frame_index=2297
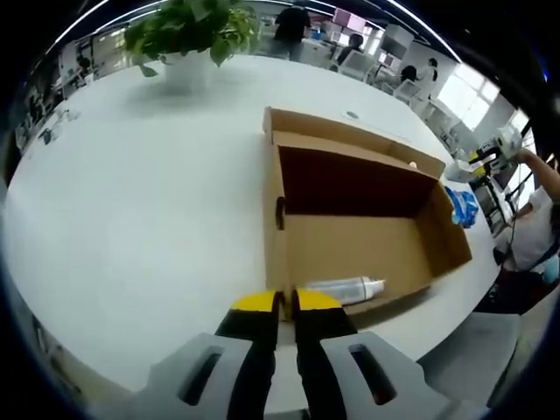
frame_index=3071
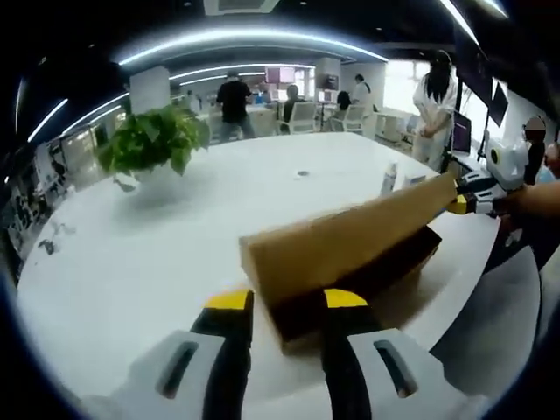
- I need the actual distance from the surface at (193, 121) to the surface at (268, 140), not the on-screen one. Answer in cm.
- 56.7 cm
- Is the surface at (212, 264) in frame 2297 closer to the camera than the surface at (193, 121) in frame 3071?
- yes
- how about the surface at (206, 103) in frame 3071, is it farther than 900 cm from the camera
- no
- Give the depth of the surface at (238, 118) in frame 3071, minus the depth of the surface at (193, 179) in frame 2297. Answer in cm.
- 227.2 cm
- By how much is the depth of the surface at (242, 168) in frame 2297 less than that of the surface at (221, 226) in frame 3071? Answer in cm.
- 13.9 cm
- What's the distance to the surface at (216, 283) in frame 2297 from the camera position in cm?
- 17.4 cm
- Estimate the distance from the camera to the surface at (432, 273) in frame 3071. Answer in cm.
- 26.8 cm
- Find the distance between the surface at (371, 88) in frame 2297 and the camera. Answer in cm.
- 83.1 cm
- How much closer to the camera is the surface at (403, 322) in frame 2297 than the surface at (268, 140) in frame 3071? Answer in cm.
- 80.3 cm
